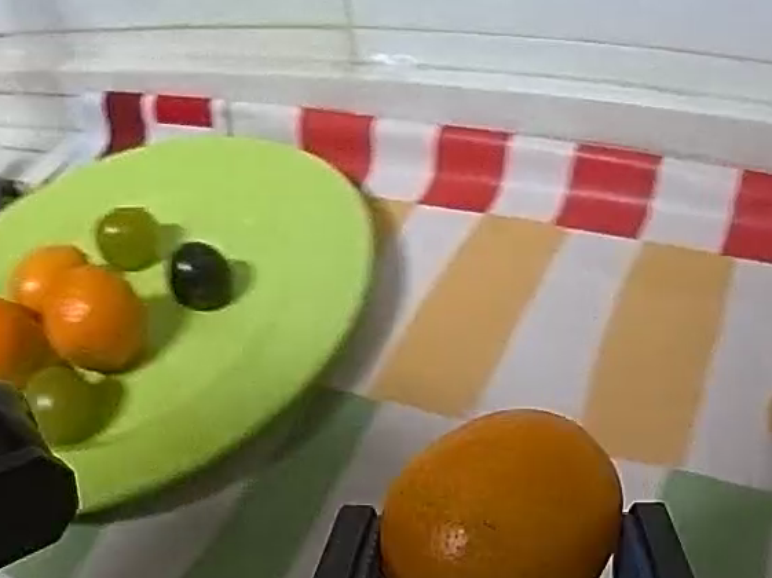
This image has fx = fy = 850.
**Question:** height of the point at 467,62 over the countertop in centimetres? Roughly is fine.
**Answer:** Its height is 5 centimetres.

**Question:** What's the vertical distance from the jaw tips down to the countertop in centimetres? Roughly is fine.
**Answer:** The drop is 10 centimetres.

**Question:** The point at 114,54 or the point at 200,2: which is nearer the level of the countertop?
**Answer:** It's the point at 114,54.

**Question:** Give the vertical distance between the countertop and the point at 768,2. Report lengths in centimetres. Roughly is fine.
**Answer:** Its height is 9 centimetres.

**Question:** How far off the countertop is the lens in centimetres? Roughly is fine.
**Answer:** The camera is at 21 centimetres.

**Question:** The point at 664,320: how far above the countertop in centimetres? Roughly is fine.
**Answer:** It's 0 centimetres up.

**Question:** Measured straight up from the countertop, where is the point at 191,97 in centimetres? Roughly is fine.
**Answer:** It's 3 centimetres up.

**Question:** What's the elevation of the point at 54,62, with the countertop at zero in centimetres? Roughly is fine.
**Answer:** It's 4 centimetres up.

